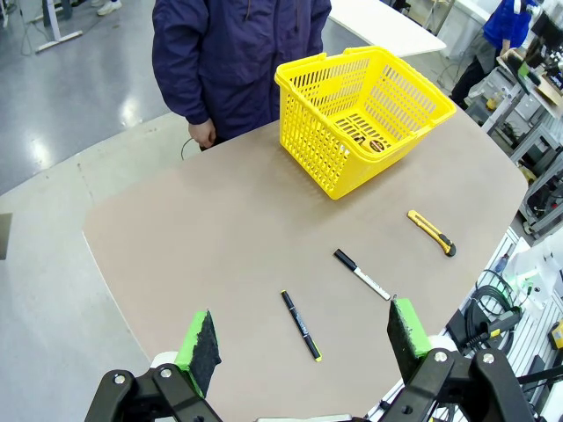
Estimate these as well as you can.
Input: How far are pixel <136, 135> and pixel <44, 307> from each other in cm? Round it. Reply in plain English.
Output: Going straight from pixel <136, 135> to pixel <44, 307> covers 112 centimeters.
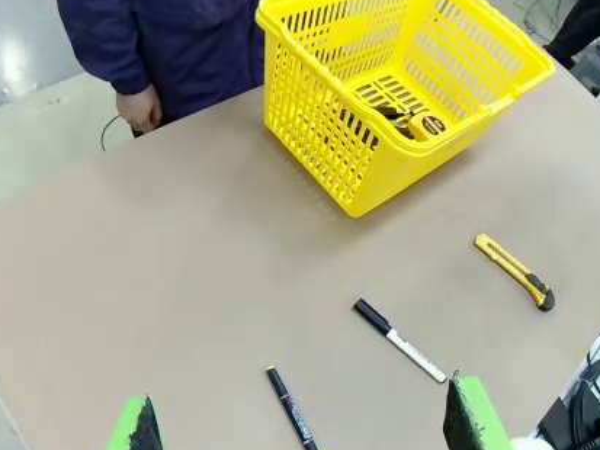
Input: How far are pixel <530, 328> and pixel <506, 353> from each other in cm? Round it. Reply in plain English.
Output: Going straight from pixel <530, 328> to pixel <506, 353> covers 6 centimeters.
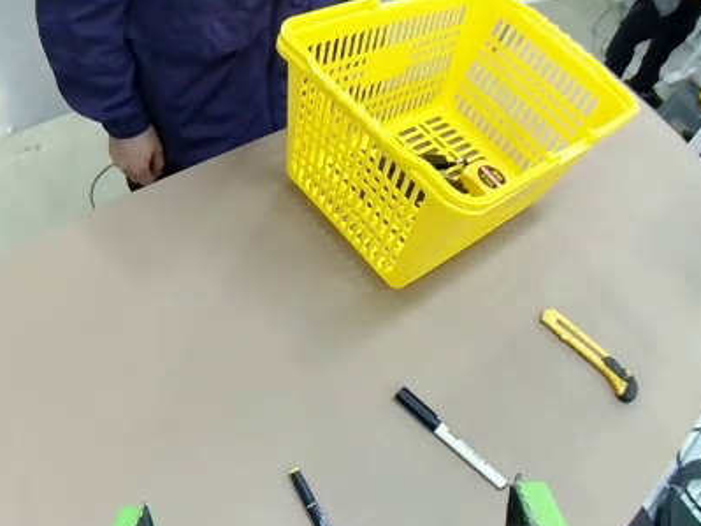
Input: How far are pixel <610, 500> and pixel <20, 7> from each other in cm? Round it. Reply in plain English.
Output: Going straight from pixel <610, 500> to pixel <20, 7> covers 253 centimeters.
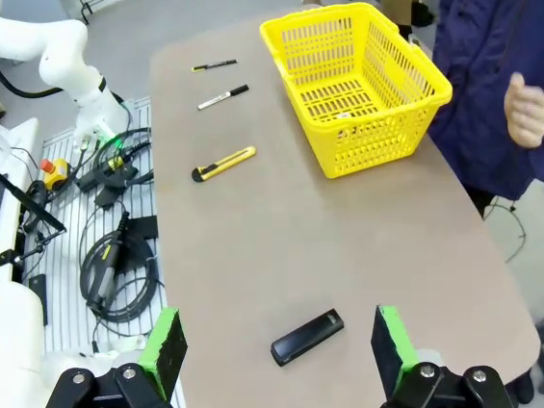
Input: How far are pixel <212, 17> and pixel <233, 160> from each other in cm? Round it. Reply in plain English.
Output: Going straight from pixel <212, 17> to pixel <233, 160> covers 229 centimeters.
